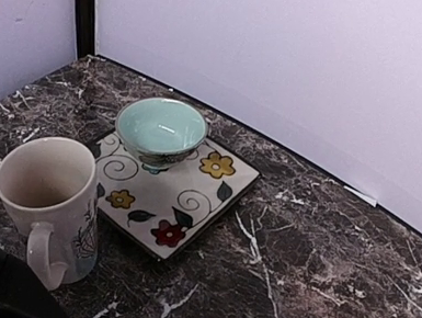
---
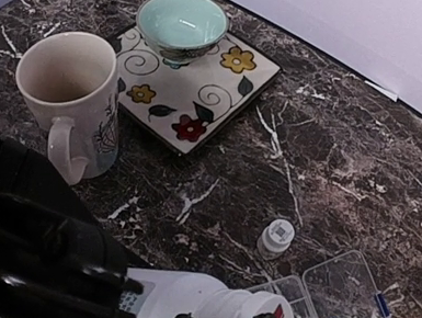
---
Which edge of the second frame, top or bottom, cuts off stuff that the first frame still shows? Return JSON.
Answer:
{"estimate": "top"}
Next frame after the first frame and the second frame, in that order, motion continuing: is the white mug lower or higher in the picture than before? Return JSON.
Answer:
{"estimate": "higher"}
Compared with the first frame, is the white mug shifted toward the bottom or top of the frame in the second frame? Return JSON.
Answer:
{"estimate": "top"}
